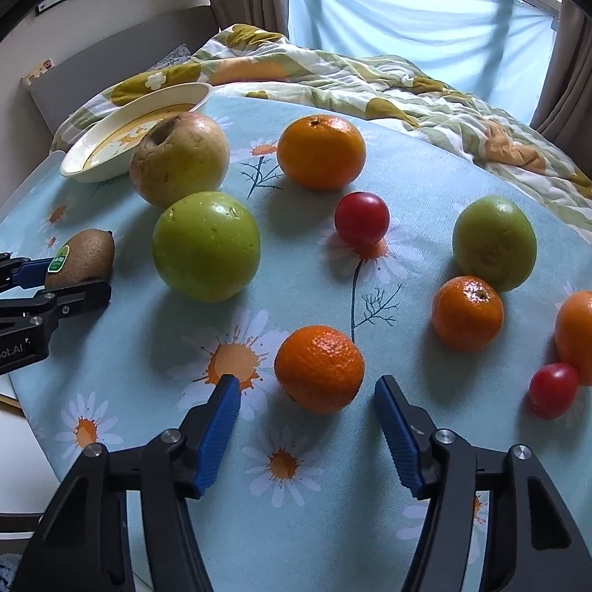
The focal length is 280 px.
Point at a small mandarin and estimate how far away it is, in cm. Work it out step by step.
Position in the image: (318, 368)
Edges: (288, 336), (352, 399)
Size in the image = sqrt((352 - 288)^2 + (399 - 336)^2) = 90 px
Physical size: about 3.3 cm
Distance = focal length * physical size / size in the image = 280 * 3.3 / 90 = 10.3 cm
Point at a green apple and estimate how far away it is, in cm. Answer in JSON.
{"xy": [207, 246], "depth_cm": 10.6}
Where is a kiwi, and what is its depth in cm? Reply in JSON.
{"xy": [82, 260], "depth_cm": 12.6}
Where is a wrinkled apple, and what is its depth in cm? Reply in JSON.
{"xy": [180, 157], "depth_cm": 13.0}
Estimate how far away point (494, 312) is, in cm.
10.3
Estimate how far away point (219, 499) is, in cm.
9.9
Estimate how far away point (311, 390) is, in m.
0.095
